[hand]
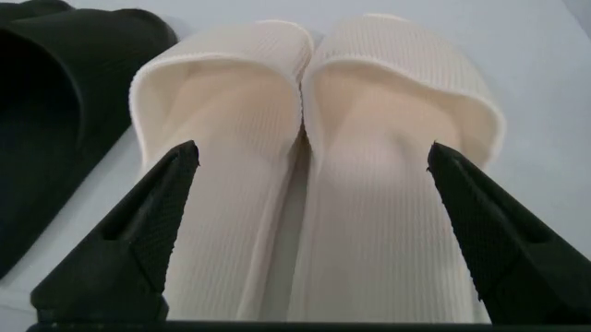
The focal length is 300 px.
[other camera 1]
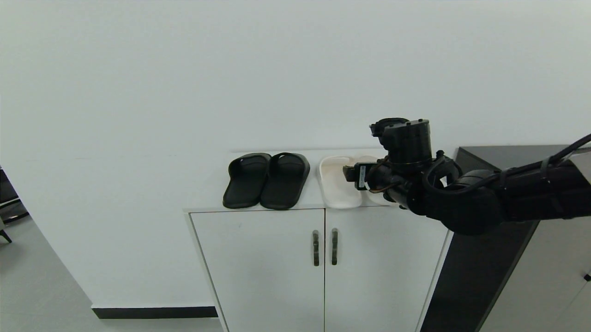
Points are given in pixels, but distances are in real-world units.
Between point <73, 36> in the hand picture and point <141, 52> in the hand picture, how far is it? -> approximately 0.044 metres
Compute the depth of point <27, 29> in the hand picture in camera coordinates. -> approximately 0.171 metres
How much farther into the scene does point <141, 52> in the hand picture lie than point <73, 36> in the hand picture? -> approximately 0.037 metres
